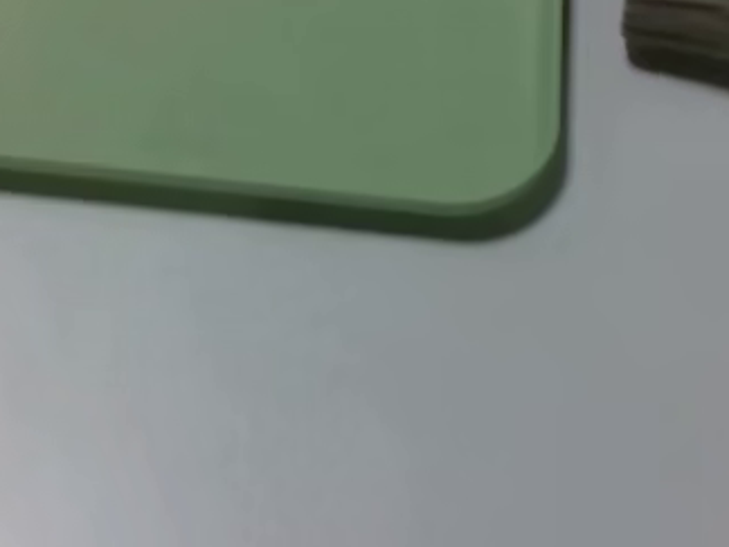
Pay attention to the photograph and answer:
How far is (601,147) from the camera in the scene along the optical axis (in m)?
0.422

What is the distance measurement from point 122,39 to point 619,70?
15.8cm

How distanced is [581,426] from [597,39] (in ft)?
0.444

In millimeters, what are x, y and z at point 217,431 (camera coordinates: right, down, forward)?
(-40, 42, 371)

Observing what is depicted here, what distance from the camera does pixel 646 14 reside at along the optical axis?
17.02 inches

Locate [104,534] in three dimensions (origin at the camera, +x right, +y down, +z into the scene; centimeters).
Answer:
(-6.7, 6.7, 35.6)

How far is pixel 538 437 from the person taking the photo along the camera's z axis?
1.233 feet

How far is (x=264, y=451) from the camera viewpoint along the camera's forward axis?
369 mm

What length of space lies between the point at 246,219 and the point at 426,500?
0.099 meters

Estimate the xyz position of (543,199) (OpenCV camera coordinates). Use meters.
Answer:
(0.054, -0.022, 0.412)

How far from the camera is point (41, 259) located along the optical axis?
392 millimetres

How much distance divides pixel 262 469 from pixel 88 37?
0.498 ft

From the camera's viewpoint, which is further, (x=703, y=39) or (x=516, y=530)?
(x=703, y=39)

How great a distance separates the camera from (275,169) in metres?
0.408

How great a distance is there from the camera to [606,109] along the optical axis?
1.409ft

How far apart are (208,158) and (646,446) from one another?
0.152 metres

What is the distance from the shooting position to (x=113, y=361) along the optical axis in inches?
14.91

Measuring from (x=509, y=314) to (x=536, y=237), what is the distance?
27 millimetres

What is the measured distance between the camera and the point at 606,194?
414 mm
